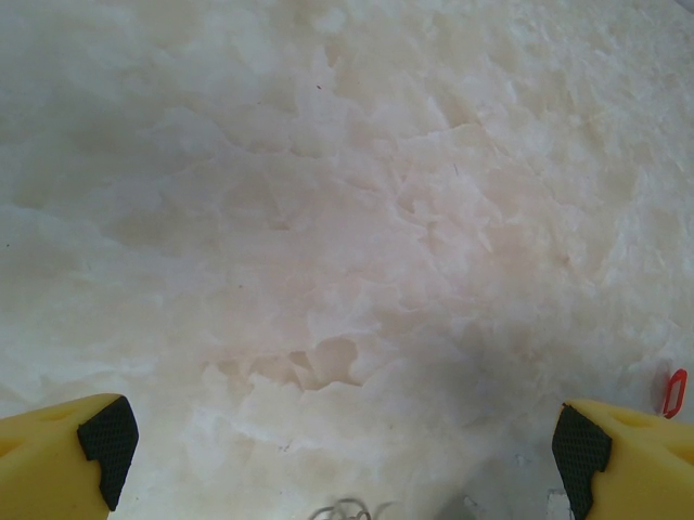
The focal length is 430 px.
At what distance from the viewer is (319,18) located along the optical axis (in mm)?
257

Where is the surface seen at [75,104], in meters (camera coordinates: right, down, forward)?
(-0.119, -0.071, 0.189)

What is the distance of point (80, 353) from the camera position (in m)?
0.177

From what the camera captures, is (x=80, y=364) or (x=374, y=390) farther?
(x=374, y=390)

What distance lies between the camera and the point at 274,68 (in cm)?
23.9

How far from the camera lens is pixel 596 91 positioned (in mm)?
391

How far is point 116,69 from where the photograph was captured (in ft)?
0.654

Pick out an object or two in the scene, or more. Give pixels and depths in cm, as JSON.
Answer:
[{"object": "red tag", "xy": [675, 393], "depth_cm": 37.0}]

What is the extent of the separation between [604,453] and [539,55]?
14.57 inches

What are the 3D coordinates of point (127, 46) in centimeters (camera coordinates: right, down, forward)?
(-10.2, -10.5, 20.3)

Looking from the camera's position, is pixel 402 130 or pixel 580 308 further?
pixel 580 308

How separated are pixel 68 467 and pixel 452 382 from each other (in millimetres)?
228

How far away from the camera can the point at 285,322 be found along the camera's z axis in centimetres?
22.1

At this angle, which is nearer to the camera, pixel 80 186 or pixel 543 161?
pixel 80 186

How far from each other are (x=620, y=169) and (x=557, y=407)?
0.767ft

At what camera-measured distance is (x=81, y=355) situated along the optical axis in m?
0.177

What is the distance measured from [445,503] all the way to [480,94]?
0.915 feet

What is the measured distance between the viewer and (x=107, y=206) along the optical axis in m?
0.190
